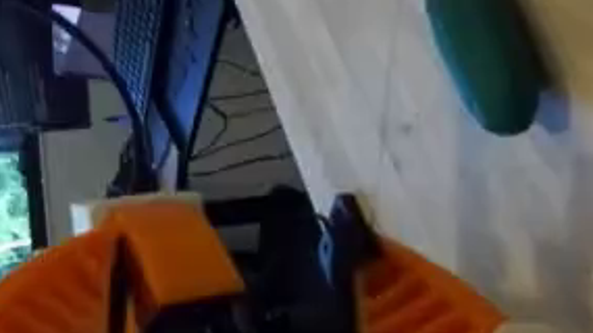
nearer item, the surface at (17, 298) vs the green vegetable near (481, 36) = the surface at (17, 298)
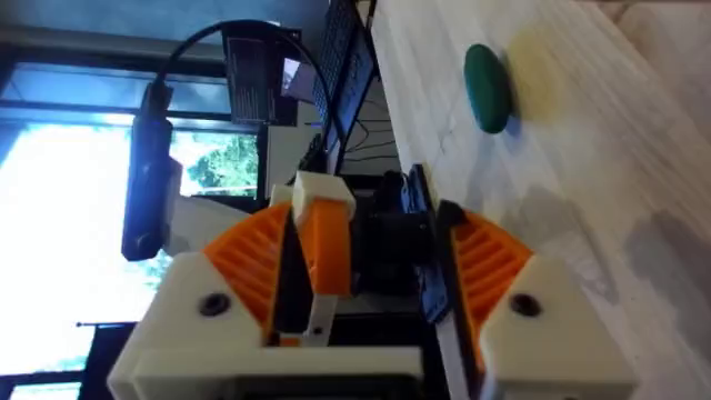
nearer item, the surface at (550, 72) vs the surface at (138, 56) = the surface at (550, 72)
